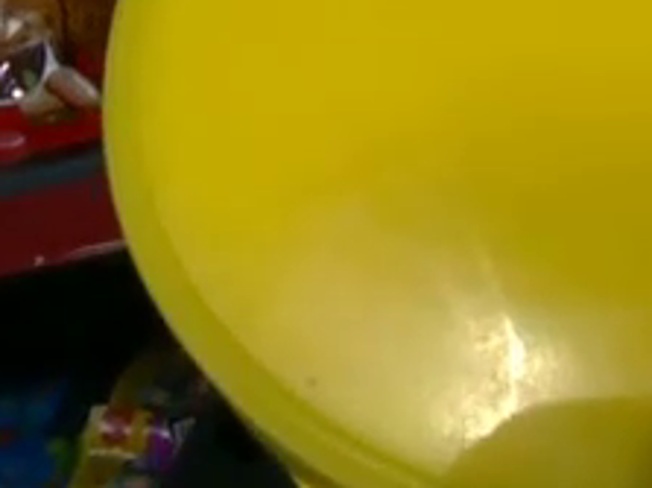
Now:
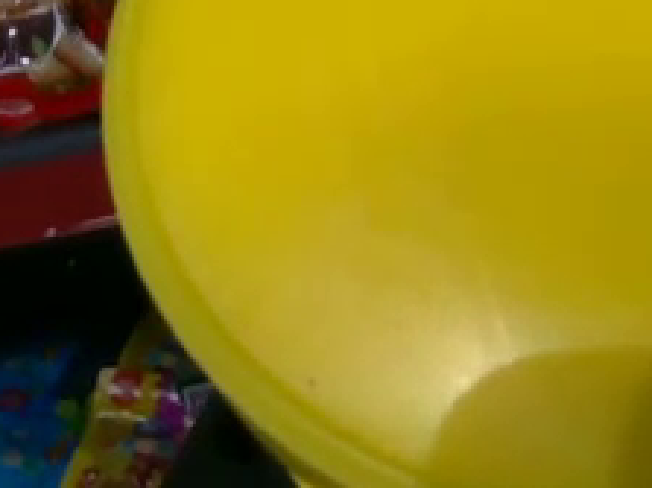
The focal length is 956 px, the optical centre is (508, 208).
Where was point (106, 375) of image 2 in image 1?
[97, 413]
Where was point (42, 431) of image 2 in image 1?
[32, 469]
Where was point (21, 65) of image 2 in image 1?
[13, 98]
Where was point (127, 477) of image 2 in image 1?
out of view
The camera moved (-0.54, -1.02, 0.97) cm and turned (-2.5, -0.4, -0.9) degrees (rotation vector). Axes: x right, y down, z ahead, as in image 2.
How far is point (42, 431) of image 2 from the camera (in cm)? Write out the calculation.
In image 1: (32, 469)
Lens distortion: small
Without the rotation = (32, 469) rotated by (2.5, 0.4, 0.9) degrees = (42, 417)
Disparity in y = 417 - 431 = -14 px
Pixels from centre = 417 - 208 = 209 px
Depth = (focal length · move down - pixels from centre · move ahead) / disparity = (956 · (-1.02) - 209 · 0.97) / (-14) = (-975.12 - 202.73) / (-14) = -1177.85 / (-14) = 84.1 cm
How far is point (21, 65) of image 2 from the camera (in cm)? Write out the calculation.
In image 1: (13, 98)
Lens distortion: small
Without the rotation = (13, 98) rotated by (2.5, 0.4, 0.9) degrees = (21, 48)
Disparity in y = 48 - 65 = -17 px
Pixels from centre = 48 - 208 = -160 px
Depth = (focal length · move down - pixels from centre · move ahead) / disparity = (956 · (-1.02) - (-160) · 0.97) / (-17) = (-975.12 - (-155.2)) / (-17) = -819.92 / (-17) = 48.2 cm
